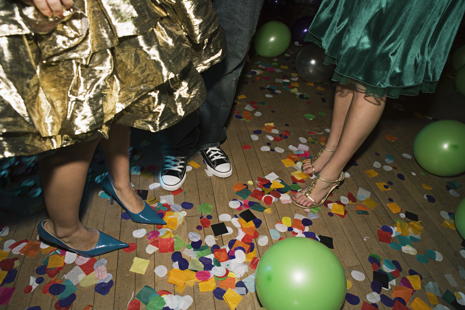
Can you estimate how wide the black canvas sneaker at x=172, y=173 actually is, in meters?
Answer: Best guess: 0.094 m.
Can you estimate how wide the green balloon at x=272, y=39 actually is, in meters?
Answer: Best guess: 0.208 m.
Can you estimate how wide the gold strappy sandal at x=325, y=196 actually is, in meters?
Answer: Best guess: 0.089 m.
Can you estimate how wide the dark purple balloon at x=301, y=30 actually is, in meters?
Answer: Best guess: 0.194 m.
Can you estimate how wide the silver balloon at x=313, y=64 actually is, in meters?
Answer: Best guess: 0.216 m.
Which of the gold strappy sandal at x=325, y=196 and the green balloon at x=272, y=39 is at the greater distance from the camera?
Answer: The more distant is the green balloon.
